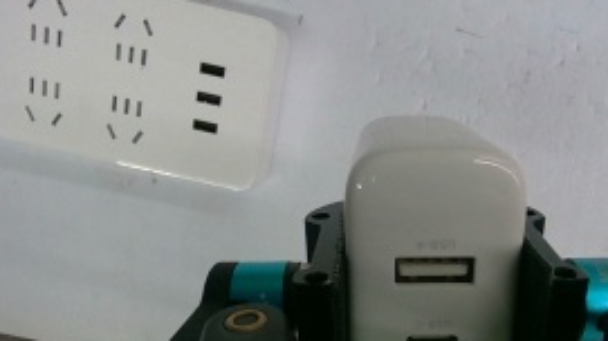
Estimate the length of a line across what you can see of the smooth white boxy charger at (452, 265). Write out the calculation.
Physical span ≈ 3.2 cm
Opposite edges: (348, 265), (517, 265)
Span in pixels = 517 − 348 = 169 px
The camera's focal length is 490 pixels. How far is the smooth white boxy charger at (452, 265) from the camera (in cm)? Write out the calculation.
Depth = focal length × physical span / span in pixels = 490 × 3.2 / 169 = 9.3 cm
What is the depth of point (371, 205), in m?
0.089
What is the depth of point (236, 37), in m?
0.236
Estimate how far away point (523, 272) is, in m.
0.093
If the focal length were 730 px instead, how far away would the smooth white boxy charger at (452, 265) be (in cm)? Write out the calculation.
Depth = focal length × physical span / span in pixels = 730 × 3.2 / 169 = 13.8 cm
